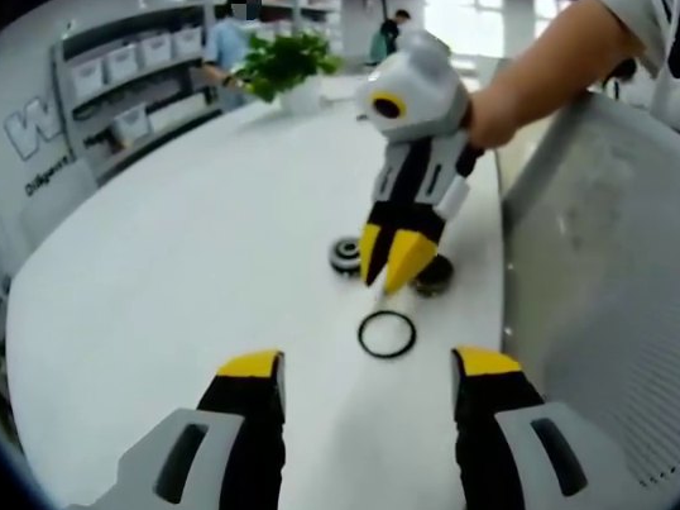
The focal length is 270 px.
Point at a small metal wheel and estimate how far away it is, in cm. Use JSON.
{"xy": [344, 255], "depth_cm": 24.9}
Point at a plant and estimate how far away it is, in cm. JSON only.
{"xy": [278, 65], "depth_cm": 69.8}
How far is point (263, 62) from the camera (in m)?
0.687
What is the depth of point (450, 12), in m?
3.327
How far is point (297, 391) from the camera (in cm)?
16.4
